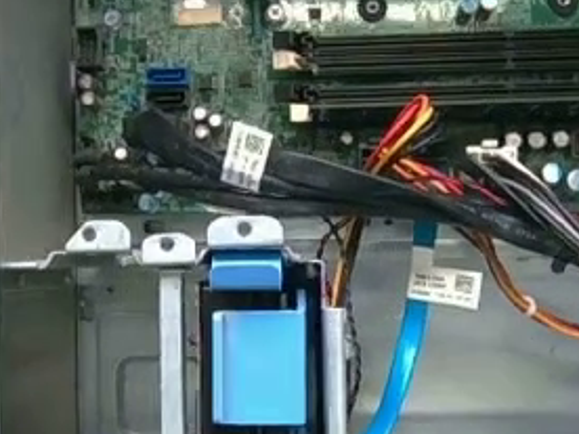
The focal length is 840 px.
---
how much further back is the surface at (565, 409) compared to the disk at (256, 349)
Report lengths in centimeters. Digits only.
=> 15.3
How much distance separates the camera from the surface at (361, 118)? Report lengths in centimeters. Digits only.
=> 32.3
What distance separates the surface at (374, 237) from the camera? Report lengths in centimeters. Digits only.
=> 34.0
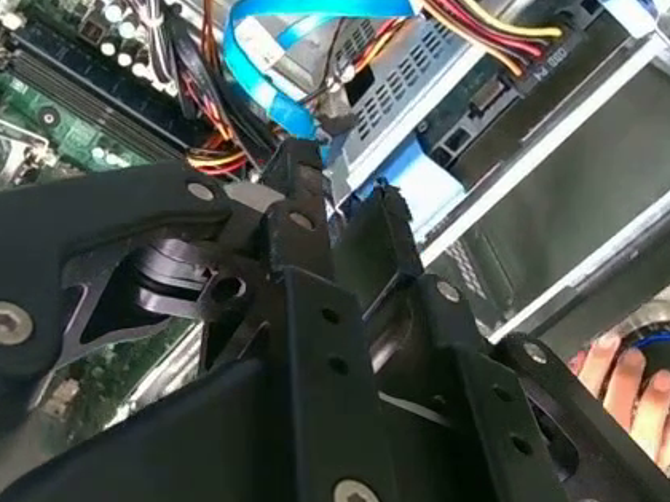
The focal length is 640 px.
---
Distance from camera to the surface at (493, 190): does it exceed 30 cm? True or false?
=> false
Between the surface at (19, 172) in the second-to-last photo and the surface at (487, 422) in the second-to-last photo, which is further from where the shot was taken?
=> surface at (487, 422) in the second-to-last photo
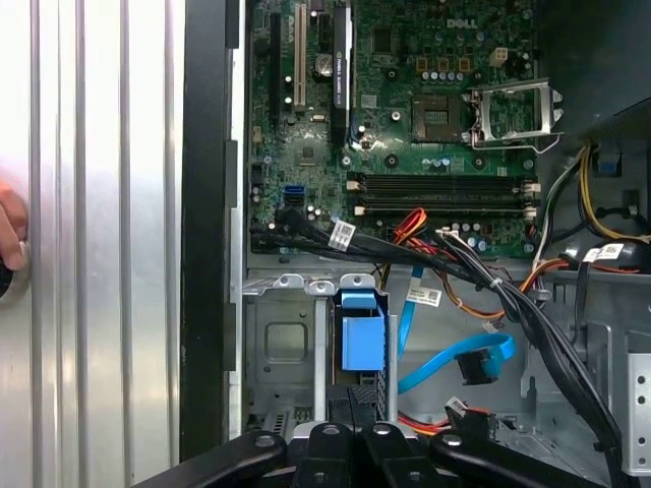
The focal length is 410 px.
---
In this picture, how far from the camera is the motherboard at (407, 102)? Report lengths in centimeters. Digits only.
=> 34.5
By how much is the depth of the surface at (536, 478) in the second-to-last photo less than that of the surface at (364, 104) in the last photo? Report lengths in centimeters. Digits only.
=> 26.4
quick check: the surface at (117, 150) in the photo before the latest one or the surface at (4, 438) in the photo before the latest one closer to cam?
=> surface at (4, 438) in the photo before the latest one
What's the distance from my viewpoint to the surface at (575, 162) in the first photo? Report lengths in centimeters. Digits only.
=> 33.0
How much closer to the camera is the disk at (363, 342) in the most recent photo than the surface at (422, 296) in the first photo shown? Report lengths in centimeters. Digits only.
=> 8.9
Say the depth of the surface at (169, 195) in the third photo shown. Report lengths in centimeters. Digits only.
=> 36.0
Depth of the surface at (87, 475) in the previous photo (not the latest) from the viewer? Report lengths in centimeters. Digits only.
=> 6.0
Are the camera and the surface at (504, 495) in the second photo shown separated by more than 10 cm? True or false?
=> false
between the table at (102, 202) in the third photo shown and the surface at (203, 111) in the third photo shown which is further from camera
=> table at (102, 202) in the third photo shown
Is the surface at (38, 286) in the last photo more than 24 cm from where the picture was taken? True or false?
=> true
